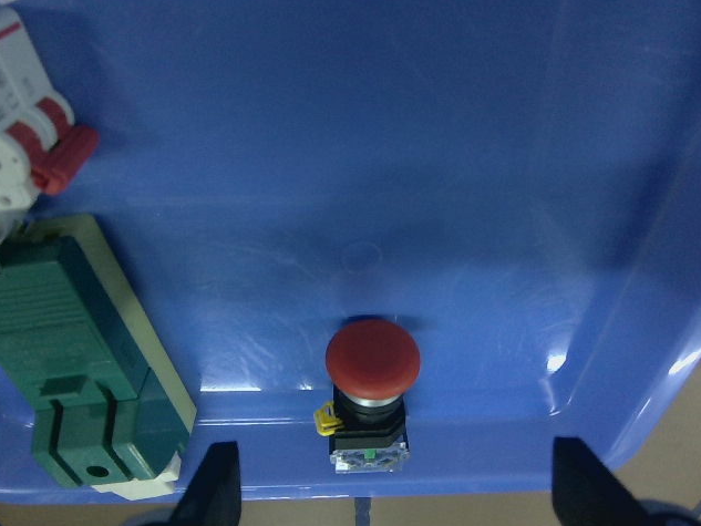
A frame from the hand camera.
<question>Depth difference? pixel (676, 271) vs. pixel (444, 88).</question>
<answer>1.2 in</answer>
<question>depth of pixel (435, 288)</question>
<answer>8.4 in</answer>
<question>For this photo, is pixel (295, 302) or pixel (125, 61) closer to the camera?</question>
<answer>pixel (125, 61)</answer>
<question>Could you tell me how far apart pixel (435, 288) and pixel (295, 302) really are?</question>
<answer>2.3 in</answer>
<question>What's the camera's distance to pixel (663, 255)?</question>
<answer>7.7 in</answer>
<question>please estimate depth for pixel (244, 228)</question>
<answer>7.6 in</answer>
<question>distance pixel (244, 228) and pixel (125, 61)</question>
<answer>2.6 in</answer>
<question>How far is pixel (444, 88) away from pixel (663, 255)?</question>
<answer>4.3 in</answer>
